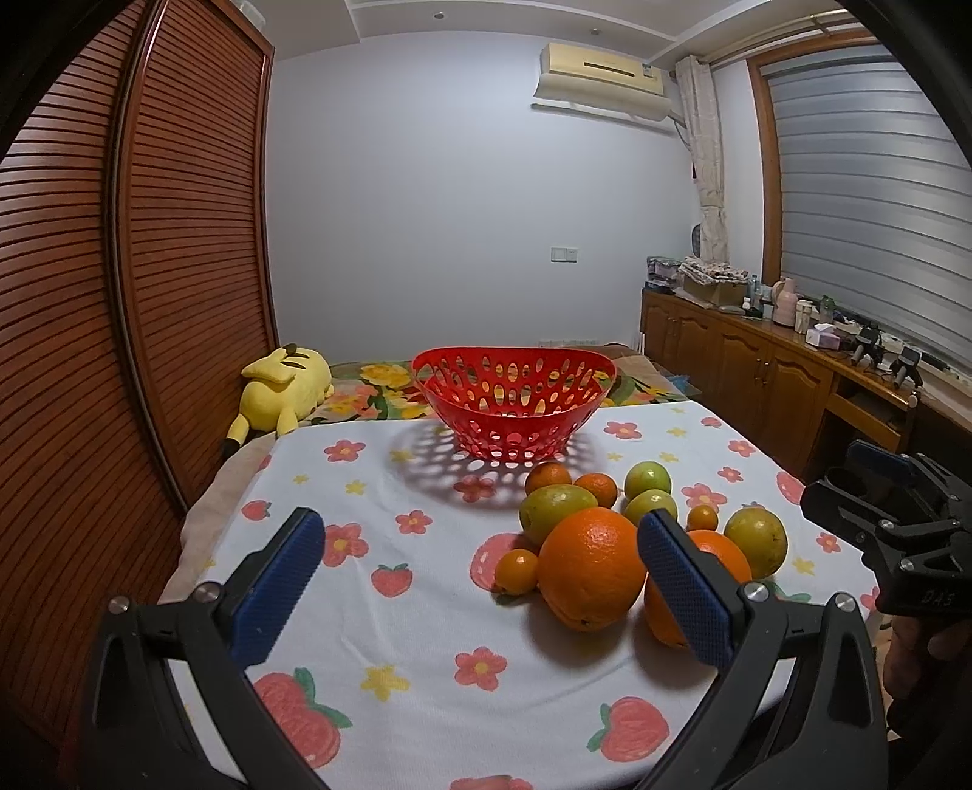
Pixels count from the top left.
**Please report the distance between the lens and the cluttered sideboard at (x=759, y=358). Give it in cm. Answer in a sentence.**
Along the camera's viewing axis, the cluttered sideboard at (x=759, y=358) is 133.9 centimeters out.

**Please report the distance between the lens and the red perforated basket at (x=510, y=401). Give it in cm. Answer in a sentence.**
Along the camera's viewing axis, the red perforated basket at (x=510, y=401) is 55.4 centimeters out.

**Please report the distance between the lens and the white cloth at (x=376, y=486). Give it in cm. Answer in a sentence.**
Along the camera's viewing axis, the white cloth at (x=376, y=486) is 39.4 centimeters out.

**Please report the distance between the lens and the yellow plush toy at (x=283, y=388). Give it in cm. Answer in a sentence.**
Along the camera's viewing axis, the yellow plush toy at (x=283, y=388) is 95.4 centimeters out.

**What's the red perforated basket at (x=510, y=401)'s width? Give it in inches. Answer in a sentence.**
The true width of the red perforated basket at (x=510, y=401) is 6.9 inches.

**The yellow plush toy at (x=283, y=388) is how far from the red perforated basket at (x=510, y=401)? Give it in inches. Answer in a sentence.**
A straight line from the red perforated basket at (x=510, y=401) to the yellow plush toy at (x=283, y=388) would be 28.7 inches long.

